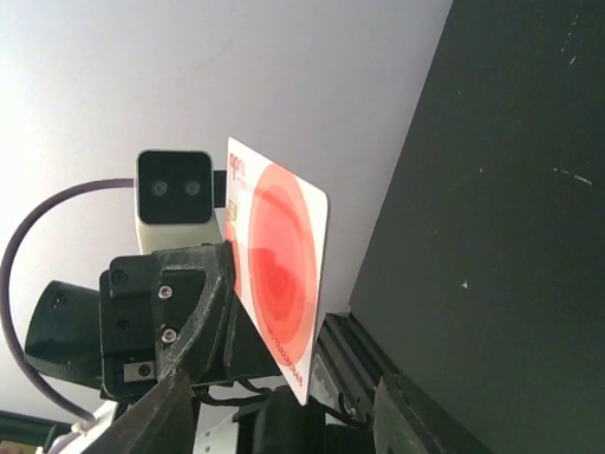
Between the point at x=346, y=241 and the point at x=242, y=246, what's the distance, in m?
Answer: 0.587
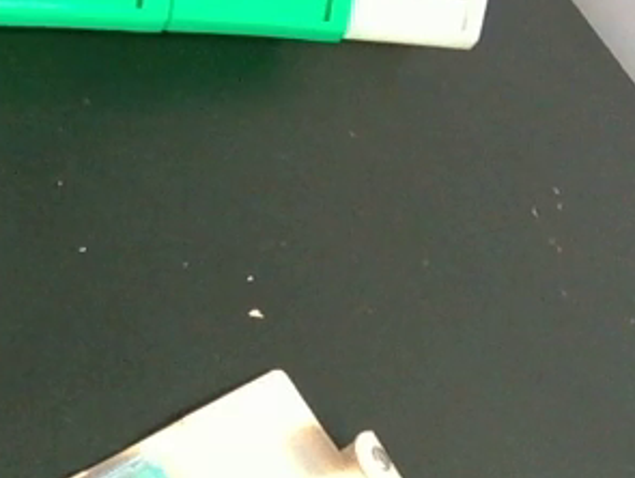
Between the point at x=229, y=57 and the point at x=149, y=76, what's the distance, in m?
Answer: 0.059
